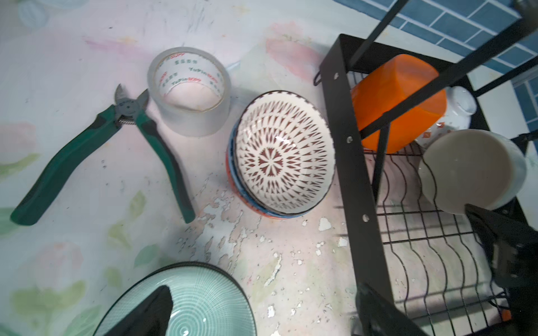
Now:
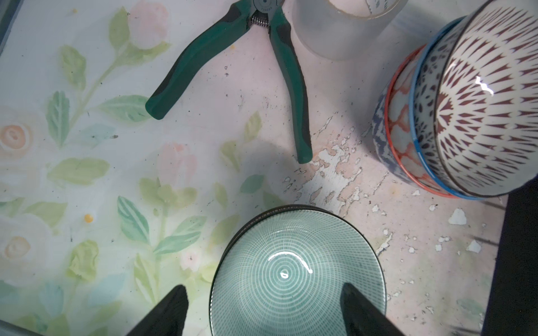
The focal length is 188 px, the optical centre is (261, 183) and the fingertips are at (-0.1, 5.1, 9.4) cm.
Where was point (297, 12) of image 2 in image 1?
[160, 110]
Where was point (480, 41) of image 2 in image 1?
[273, 116]
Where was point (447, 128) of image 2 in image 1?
[282, 169]
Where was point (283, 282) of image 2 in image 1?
out of view
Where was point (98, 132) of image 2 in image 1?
out of view
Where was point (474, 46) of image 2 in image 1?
[271, 119]
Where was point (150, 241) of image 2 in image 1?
out of view
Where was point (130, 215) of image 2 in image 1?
out of view
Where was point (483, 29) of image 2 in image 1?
[268, 111]
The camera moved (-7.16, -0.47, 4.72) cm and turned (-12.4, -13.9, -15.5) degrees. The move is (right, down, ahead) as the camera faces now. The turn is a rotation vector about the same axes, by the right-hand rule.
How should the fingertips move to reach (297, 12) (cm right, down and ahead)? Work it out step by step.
Same point in image 1: (160, 110)
Lens distortion: small
Corrected for the turn = (160, 110) rotated by (12.4, 13.9, 15.5) degrees = (233, 47)
Shift in x = 233 - 297 = -64 px
Pixels from centre = 233 - 261 = -28 px
Depth = (focal length * move right - pixels from centre * move ahead) / shift = (188 * (-7.16) - (-28) * 4.72) / (-64) = (-1346.08 - (-132.16)) / (-64) = -1213.92 / (-64) = 19.0 cm
Right of the camera ≈ 3.6 cm
Down from the camera ≈ -16.2 cm
From the fingertips = (right, down, depth) - fingertips = (3.6, -16.2, 19.0) - (-0.1, 5.1, 9.4) = (3.7, -21.3, 9.6) cm
Between the fingers? no
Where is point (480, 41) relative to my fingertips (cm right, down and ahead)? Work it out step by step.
Same point in image 1: (273, 116)
Lens distortion: small
Corrected for the turn = (273, 116) rotated by (12.4, 13.9, 15.5) degrees = (351, 73)
Shift in x = 351 - 480 = -129 px
Pixels from centre = 351 - 261 = 90 px
Depth = (focal length * move right - pixels from centre * move ahead) / shift = (188 * (-7.16) - 90 * 4.72) / (-129) = (-1346.08 - 424.8) / (-129) = -1770.88 / (-129) = 13.7 cm
Right of the camera ≈ 15.8 cm
Down from the camera ≈ -9.6 cm
From the fingertips = (right, down, depth) - fingertips = (15.8, -9.6, 13.7) - (-0.1, 5.1, 9.4) = (15.9, -14.7, 4.3) cm
Between the fingers? no
